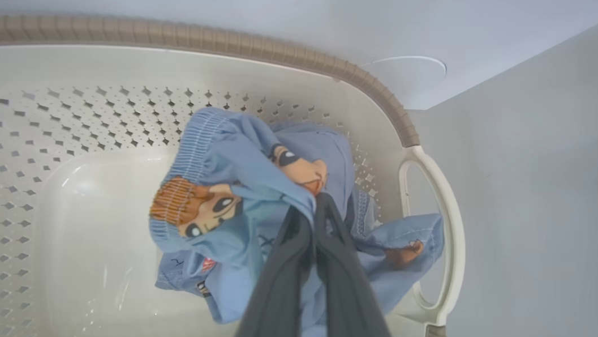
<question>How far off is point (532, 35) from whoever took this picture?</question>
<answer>Maybe 16.3 centimeters.</answer>
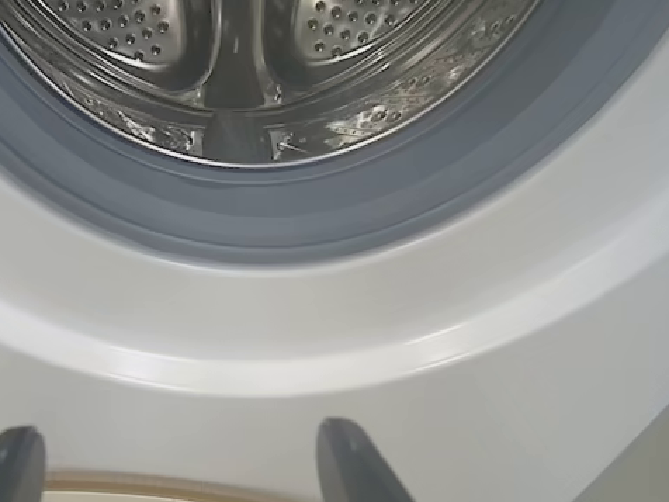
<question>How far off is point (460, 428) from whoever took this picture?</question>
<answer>Maybe 42.5 centimeters.</answer>
